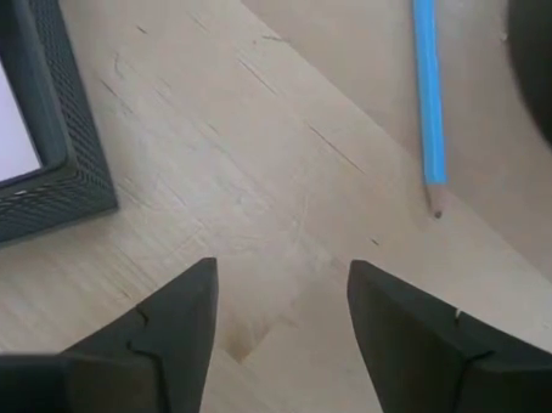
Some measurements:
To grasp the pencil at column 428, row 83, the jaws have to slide right.
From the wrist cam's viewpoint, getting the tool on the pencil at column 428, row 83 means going up.
